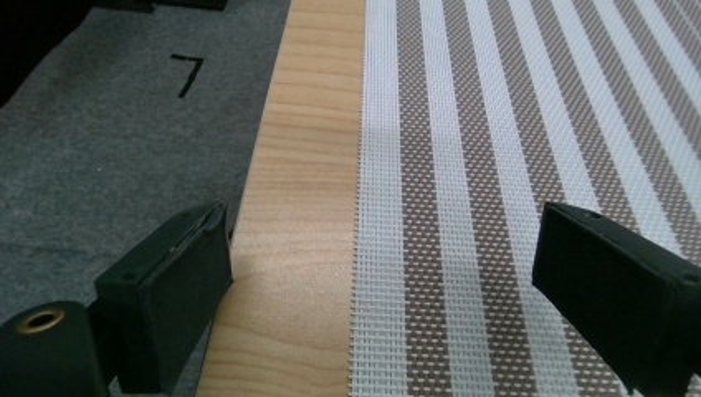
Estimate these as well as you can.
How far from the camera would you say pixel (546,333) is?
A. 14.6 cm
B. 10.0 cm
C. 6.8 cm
B
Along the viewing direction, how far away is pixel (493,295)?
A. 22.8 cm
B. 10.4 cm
B
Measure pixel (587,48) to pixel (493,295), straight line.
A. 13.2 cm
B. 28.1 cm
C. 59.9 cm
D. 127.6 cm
A
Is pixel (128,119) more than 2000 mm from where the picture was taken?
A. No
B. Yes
A
